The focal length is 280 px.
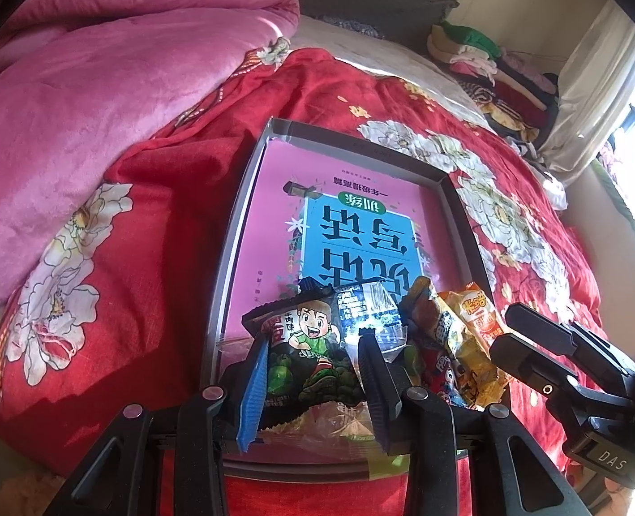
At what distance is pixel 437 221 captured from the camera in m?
0.291

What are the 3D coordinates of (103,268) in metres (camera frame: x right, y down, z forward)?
(-0.166, 0.006, 0.168)

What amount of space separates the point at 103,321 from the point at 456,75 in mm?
1814

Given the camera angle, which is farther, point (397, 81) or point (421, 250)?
point (397, 81)

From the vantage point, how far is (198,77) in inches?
10.91

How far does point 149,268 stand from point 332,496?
20.2 cm

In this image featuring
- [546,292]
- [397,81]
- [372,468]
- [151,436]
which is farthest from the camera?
[397,81]

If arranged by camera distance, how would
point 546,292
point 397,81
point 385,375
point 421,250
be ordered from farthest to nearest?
point 397,81
point 546,292
point 421,250
point 385,375

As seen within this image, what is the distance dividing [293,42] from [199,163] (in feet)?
2.357

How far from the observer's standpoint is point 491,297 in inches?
8.52

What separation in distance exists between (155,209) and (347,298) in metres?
0.181

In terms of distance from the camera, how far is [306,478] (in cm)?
11.2

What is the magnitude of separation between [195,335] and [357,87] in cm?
50.9

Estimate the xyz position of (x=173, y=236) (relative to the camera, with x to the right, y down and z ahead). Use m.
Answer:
(-0.116, -0.018, 0.202)

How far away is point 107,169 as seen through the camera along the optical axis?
0.186 meters

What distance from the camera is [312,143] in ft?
0.928

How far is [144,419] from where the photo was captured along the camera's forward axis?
0.195 feet

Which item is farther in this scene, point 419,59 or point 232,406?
point 419,59

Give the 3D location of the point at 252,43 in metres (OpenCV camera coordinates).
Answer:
(-0.124, -0.414, 0.402)

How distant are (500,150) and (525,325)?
63.2cm

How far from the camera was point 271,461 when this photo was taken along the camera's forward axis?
4.85 inches

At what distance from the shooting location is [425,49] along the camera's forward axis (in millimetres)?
1411

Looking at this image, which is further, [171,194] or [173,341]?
[171,194]
